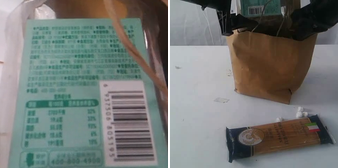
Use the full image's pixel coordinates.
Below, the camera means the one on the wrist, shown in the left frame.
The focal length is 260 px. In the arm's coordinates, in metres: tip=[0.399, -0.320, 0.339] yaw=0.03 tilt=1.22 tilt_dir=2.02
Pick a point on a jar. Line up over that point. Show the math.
Jar: at (88, 86)
Where the gripper would land: (85, 137)
Offset right in the image ≈ 0.022 m
Offset up in the image ≈ 0.009 m
Image right, in the arm's axes = (cos(yaw), sin(yaw)) = (cos(0.03), sin(0.03)) = (1.000, 0.030)
Image up, in the arm's axes = (-sin(yaw), cos(yaw)) = (-0.030, 1.000)
Move = offset right · image right + offset up · image up = 0.022 · (1.000, 0.030) + 0.009 · (-0.030, 1.000) = (0.022, 0.010) m
Goal = tip + move = (0.399, -0.320) + (0.022, 0.010) = (0.421, -0.310) m
Length of the move = √(0.022² + 0.010²) = 0.024 m
Lined up before the move (within 0.02 m)? 0.024 ≥ 0.02, so no
